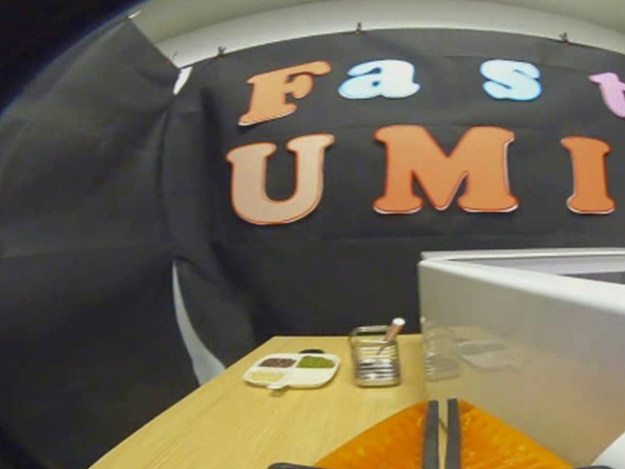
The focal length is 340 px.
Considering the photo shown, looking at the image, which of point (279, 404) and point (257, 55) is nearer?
point (279, 404)

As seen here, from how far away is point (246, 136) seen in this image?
1.00 m

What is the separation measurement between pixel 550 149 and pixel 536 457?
3.117 feet

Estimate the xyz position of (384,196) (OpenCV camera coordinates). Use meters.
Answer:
(0.183, -0.114, 0.852)

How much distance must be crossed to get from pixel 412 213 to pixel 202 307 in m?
0.73

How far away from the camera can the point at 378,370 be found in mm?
512

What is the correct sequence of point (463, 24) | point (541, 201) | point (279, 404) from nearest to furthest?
1. point (279, 404)
2. point (541, 201)
3. point (463, 24)

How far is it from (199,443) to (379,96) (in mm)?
988

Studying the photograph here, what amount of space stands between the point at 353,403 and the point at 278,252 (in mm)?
552

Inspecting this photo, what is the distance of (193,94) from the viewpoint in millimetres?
1116

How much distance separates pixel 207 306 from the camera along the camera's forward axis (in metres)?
1.04

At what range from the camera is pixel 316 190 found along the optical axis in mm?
903

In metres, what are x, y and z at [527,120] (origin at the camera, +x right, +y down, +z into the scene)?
(0.566, -0.394, 0.760)

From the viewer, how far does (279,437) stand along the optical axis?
368 millimetres

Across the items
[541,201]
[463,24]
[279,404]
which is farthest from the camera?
[463,24]

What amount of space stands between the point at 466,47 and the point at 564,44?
36.8cm

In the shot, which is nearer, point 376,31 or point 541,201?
point 541,201

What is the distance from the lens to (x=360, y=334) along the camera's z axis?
0.58 m

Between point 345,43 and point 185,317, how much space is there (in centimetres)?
111.8

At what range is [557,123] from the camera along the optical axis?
734mm

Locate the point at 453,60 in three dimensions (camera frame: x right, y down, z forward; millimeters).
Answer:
(365, -626, 849)

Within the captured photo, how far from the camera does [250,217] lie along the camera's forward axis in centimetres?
95.9

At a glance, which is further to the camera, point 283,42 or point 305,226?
point 283,42
